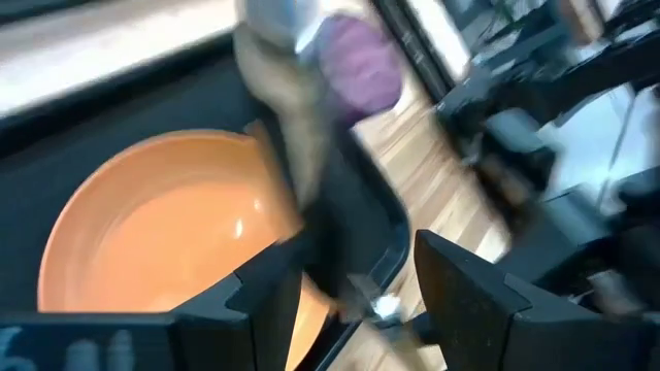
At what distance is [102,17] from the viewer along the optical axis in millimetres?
326

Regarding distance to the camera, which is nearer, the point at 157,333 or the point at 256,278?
the point at 157,333

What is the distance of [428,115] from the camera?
22.63 inches

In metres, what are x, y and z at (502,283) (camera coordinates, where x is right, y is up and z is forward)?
(0.036, -0.020, 0.070)

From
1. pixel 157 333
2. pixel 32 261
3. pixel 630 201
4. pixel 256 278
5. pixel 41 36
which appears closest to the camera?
pixel 157 333

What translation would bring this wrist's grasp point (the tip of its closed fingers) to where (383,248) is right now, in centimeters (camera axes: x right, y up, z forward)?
(5.9, -6.4, 34.9)

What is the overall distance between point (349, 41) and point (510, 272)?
0.764ft

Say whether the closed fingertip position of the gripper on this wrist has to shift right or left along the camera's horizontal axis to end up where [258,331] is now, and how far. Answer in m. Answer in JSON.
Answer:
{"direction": "left", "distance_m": 0.024}

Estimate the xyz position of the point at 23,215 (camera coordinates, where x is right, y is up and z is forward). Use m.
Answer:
(-0.246, -0.022, 0.263)

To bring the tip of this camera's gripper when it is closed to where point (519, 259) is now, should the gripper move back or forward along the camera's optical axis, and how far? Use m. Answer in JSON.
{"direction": "forward", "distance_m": 0.021}

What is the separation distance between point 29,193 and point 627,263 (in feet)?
1.26

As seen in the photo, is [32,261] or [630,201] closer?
[630,201]

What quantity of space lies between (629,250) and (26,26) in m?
0.45

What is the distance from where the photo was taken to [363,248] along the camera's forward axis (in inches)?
17.34

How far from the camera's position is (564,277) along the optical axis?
0.429 ft

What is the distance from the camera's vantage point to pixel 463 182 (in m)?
0.59

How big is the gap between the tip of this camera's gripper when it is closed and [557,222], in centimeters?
7.8

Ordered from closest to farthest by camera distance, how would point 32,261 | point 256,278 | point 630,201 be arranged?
point 256,278
point 630,201
point 32,261

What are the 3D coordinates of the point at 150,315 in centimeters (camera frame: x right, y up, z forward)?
(-2.0, -1.4, 3.6)

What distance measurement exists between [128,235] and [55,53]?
178 mm

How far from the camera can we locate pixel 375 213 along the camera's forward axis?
46.4 centimetres

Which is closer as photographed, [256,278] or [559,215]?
[256,278]

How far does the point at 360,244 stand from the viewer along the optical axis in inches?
17.32

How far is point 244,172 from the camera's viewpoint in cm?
35.8

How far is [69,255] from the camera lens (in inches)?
10.13

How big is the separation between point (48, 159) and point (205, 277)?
0.17 m

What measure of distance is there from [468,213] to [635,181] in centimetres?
47.1
